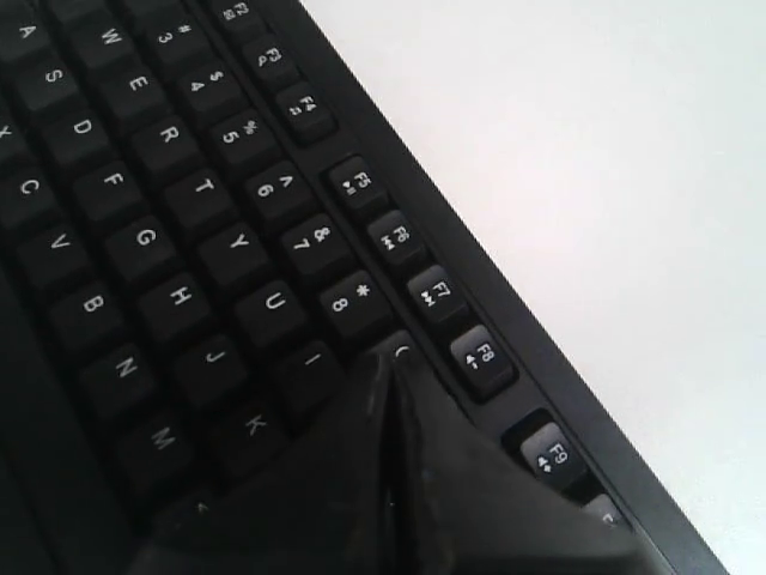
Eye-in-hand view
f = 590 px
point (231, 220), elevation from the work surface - 2.4 cm
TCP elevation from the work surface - 5.0 cm
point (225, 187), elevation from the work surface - 2.4 cm
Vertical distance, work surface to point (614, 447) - 2.3 cm
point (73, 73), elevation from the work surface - 2.4 cm
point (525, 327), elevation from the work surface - 2.3 cm
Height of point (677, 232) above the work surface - 0.0 cm
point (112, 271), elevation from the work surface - 2.5 cm
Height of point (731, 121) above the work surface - 0.0 cm
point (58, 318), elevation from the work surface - 2.6 cm
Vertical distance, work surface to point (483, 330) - 2.6 cm
